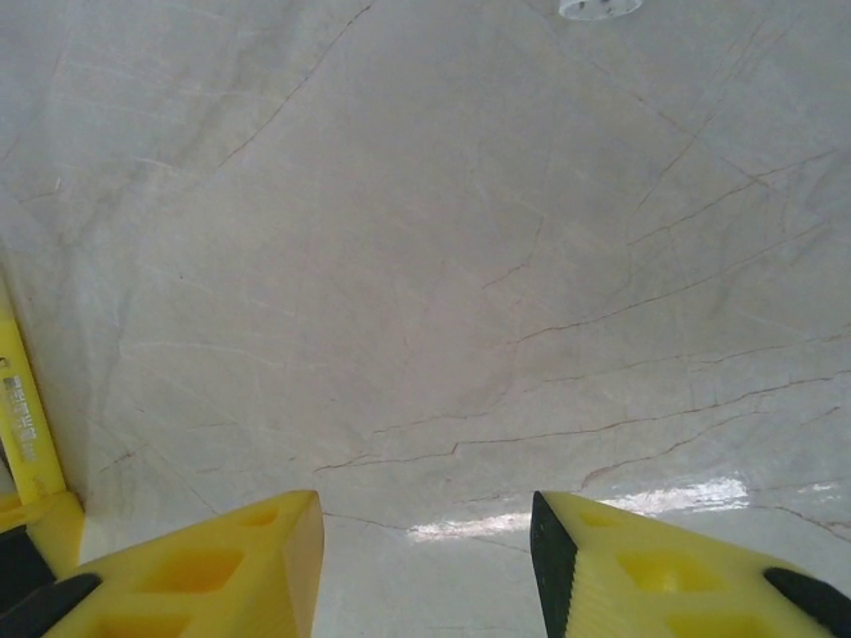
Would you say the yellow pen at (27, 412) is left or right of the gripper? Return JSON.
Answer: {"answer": "left"}
